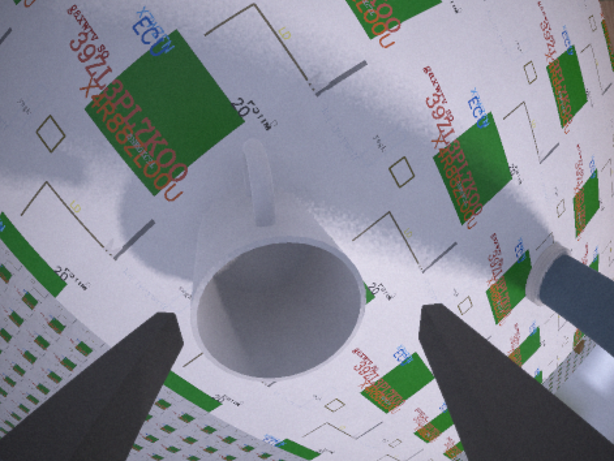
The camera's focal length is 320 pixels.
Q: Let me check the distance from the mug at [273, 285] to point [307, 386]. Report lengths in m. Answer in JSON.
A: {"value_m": 0.133}
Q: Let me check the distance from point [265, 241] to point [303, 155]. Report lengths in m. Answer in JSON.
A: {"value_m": 0.104}
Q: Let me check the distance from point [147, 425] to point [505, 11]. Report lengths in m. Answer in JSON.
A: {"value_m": 1.944}
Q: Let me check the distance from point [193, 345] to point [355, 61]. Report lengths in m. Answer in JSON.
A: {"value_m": 0.258}
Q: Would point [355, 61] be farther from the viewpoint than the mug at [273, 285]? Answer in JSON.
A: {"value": false}
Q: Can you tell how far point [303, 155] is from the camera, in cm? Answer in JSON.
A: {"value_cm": 22.1}
